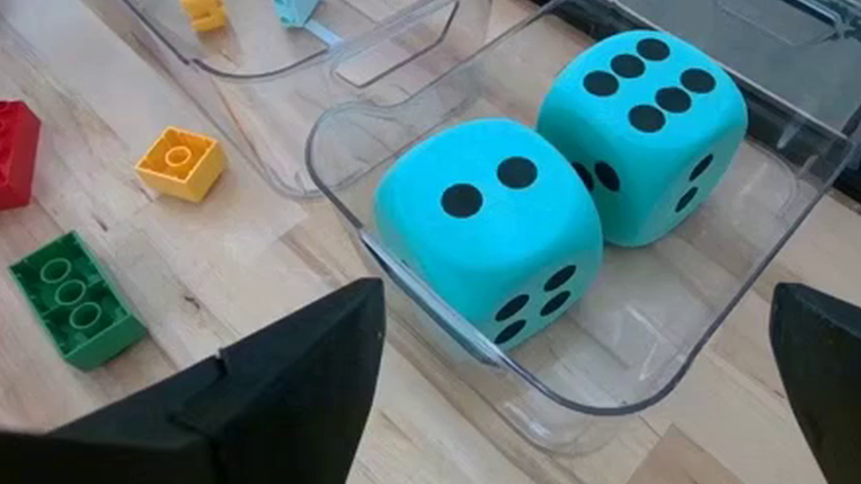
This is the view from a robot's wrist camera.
### From where the camera stands, is the green brick or the yellow-orange block near column 180, row 166 closer? Answer in JSON.
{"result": "green brick"}

### What's the minimum gripper opening that fits around the yellow-orange block near column 180, row 166, in m? Answer in JSON.
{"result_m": 0.038}

### Using depth, how far is the yellow-orange block near column 180, row 166 from the green brick near column 94, row 328, in m? Answer in JSON.
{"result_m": 0.096}

